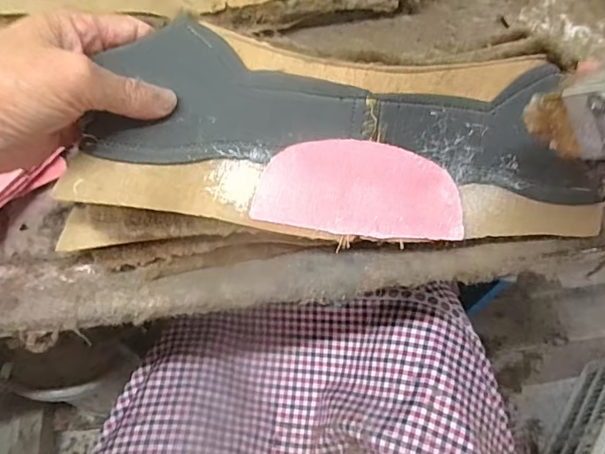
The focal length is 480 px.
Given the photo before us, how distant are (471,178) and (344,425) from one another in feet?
0.935

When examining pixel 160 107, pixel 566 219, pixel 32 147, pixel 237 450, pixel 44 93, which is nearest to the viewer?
pixel 44 93

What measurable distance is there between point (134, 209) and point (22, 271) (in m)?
0.109

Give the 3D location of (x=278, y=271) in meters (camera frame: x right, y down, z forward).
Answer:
(-0.017, 0.030, 0.332)

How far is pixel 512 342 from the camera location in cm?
107.7

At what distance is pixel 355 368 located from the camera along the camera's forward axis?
0.513 meters

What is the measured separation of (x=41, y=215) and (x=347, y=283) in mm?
220

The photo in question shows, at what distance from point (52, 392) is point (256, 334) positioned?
0.317 m

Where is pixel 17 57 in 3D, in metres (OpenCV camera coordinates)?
(-0.132, -0.079, 0.217)

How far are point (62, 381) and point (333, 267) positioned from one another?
0.500m

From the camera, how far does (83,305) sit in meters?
0.314

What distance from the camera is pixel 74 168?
0.266m

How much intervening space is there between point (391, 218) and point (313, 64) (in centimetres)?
10.9

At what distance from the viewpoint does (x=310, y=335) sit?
546 millimetres

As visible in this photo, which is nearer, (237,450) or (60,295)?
(60,295)

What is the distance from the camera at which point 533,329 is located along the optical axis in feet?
3.459

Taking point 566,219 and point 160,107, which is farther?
point 566,219

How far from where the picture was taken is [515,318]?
3.548 ft

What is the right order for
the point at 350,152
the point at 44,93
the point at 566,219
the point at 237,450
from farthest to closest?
the point at 237,450 → the point at 566,219 → the point at 350,152 → the point at 44,93

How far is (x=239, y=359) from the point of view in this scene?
548mm

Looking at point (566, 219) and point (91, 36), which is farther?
point (566, 219)

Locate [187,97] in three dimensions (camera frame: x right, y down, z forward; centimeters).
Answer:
(-6.9, -7.8, 28.3)

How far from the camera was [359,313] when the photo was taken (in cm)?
53.1
